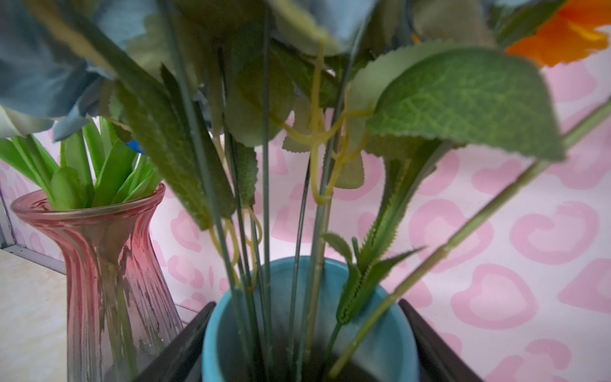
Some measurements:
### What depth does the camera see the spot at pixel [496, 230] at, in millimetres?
About 206 mm.

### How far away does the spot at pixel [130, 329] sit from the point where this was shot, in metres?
About 0.206 m.

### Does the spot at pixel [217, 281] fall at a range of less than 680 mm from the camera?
Yes.

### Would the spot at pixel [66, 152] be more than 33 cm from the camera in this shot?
No.

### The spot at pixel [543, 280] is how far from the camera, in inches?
About 8.0 in.

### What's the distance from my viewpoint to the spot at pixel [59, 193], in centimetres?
About 15.4 cm.

